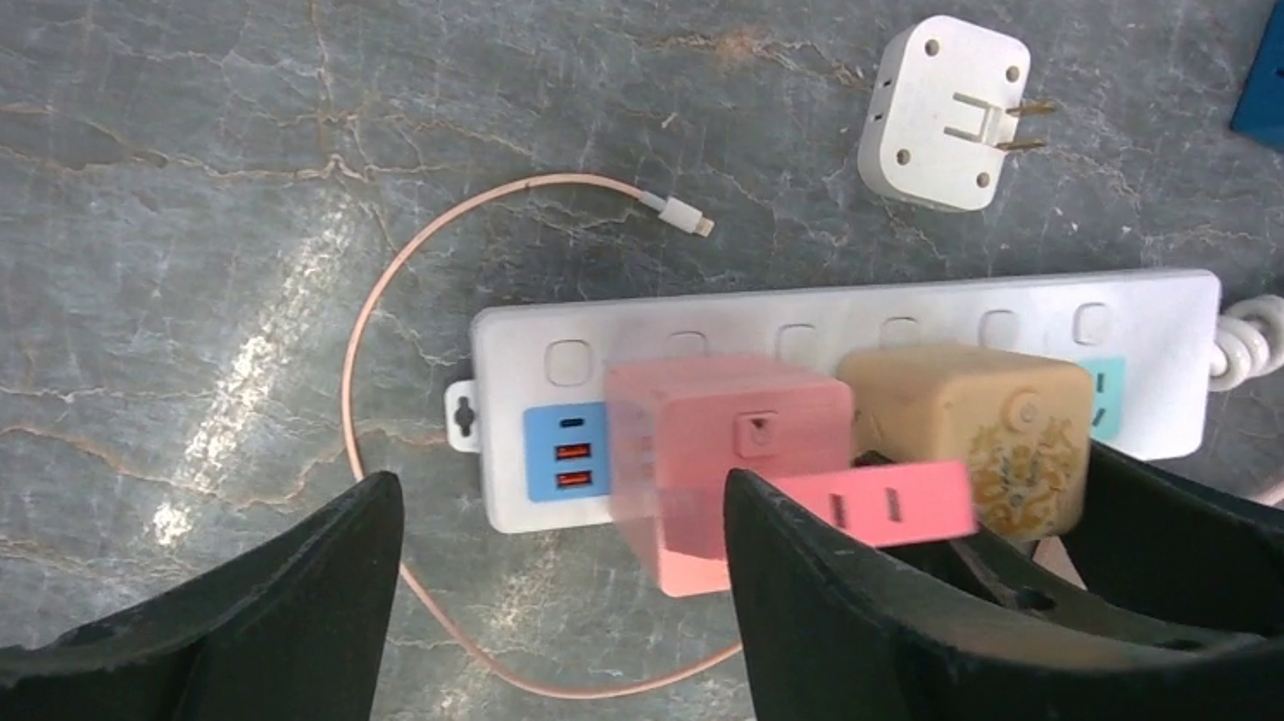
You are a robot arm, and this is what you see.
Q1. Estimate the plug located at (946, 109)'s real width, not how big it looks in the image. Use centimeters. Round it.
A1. 6 centimeters

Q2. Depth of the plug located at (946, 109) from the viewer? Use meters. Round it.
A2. 0.28 meters

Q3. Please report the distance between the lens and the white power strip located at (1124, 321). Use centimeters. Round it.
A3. 29 centimeters

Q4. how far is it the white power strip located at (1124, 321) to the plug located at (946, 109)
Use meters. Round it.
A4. 0.11 meters

